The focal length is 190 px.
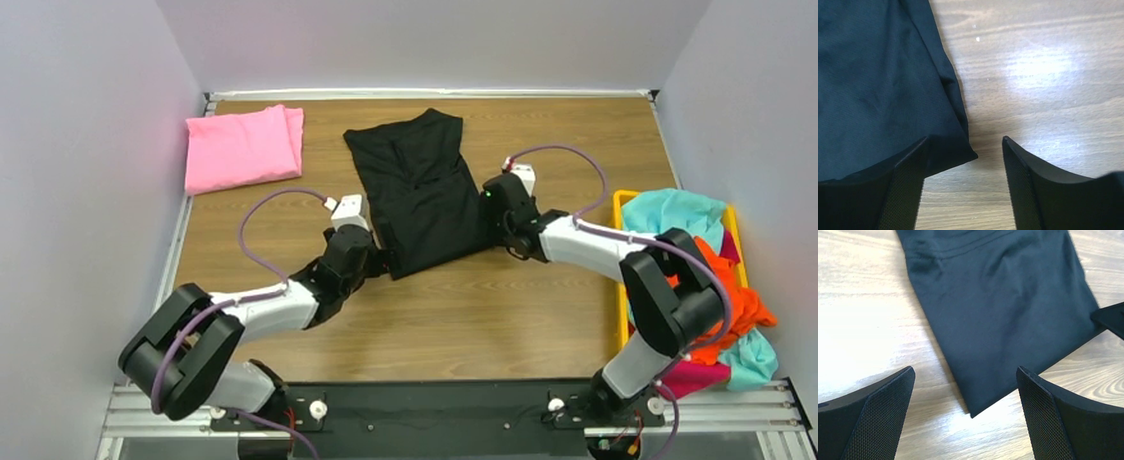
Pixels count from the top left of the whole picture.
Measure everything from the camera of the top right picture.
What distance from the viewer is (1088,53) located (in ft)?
0.497

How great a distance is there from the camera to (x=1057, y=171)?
0.258 ft

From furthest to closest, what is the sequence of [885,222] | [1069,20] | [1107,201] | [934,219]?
[934,219], [1069,20], [885,222], [1107,201]

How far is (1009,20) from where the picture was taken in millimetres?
154

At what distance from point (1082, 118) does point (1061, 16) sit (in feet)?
0.282

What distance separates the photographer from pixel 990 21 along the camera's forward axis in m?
0.155

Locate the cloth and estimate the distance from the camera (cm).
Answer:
(875, 86), 15.9 cm

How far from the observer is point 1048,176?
2.80 inches

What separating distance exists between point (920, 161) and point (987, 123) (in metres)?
0.068

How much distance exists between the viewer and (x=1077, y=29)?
0.492 ft

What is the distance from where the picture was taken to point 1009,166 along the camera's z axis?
125 mm

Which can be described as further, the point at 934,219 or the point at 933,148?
the point at 934,219

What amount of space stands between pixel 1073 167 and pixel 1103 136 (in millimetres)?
37

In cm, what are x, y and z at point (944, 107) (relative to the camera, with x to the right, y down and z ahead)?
(-2.2, -0.7, 15.3)

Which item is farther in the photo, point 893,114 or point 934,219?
point 934,219

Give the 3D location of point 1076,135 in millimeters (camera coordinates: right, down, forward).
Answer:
(91, 17, 162)

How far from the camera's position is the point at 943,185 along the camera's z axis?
0.595ft

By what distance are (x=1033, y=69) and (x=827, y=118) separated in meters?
0.186
